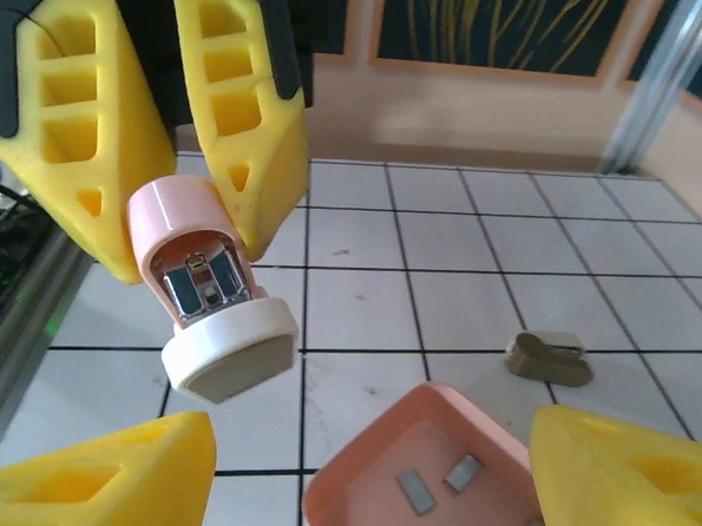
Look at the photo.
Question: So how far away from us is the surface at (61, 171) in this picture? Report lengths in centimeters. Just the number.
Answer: 9.8

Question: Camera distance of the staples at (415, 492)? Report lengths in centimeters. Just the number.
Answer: 30.2

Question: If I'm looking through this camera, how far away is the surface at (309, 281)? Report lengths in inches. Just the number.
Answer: 17.6

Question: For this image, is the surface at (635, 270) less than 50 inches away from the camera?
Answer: Yes.

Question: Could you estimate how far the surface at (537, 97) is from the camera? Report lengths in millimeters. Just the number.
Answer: 651

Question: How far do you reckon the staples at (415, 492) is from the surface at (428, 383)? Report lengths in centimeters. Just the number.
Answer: 7.0

